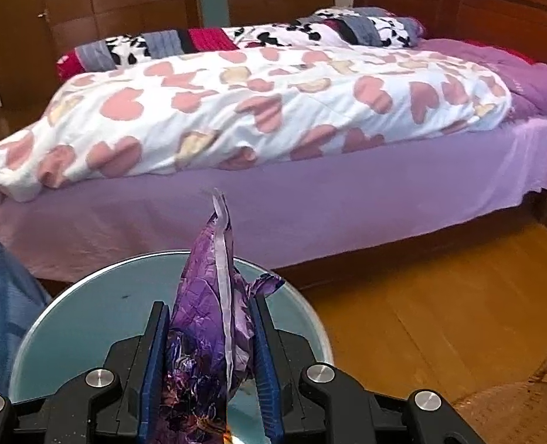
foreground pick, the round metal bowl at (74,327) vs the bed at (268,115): round metal bowl
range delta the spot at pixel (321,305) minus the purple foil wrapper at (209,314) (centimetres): 91.2
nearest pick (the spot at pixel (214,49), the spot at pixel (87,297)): spot at pixel (87,297)
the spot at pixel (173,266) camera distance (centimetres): 30.1
